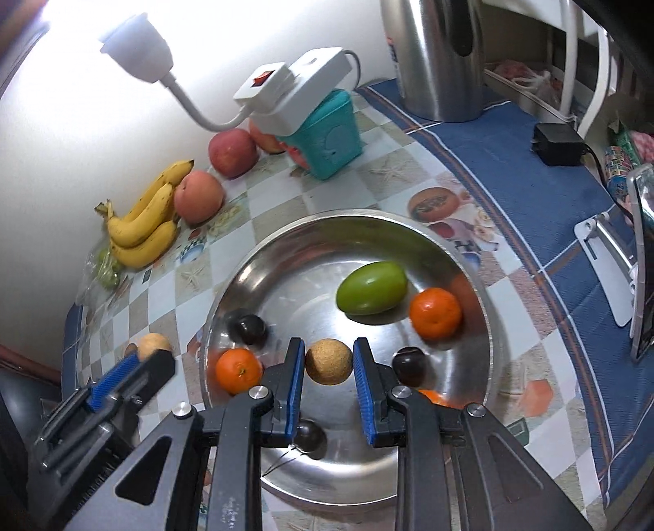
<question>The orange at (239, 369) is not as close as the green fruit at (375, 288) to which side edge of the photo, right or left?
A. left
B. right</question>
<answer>B. right</answer>
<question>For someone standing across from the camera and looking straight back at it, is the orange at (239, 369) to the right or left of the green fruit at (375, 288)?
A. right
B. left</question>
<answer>A. right</answer>
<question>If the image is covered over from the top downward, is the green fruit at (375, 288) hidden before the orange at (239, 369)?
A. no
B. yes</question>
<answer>B. yes</answer>
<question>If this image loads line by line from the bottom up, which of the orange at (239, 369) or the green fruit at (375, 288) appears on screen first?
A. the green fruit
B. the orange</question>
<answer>B. the orange</answer>
